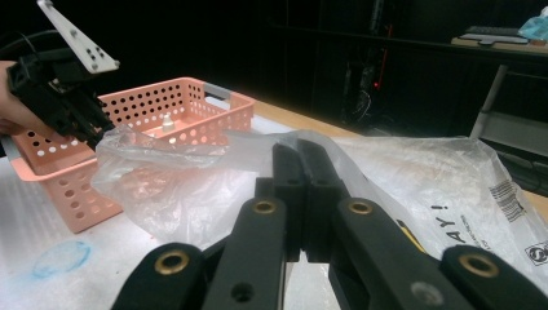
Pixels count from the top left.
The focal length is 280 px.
**How far into the scene is the spot at <363, 65>, counting from the camera (feet)?**
6.1 feet or so.

**Give me the range from the camera to the spot at <363, 113>. Report lengths in feet.**
Its depth is about 6.5 feet.

**Please report the distance between the lens and the spot at <208, 29>. Report lengths in feet.**
Roughly 4.0 feet from the viewpoint.

**What's the camera's distance to the spot at <282, 198> (feet)?**
I'd say 0.3 feet.

**More than 7 feet between the camera and the spot at <478, 31>? Yes or no?**
no

**I want to know how far the spot at <526, 115> is from the camera. Report lengths in feet.**
Its depth is about 4.2 feet.

**How far apart, point to point, are the spot at <363, 113> and the spot at <110, 30> (feet)?**
Around 5.3 feet.

**More than 4 feet between the camera and the spot at <110, 30>? Yes or no?**
no

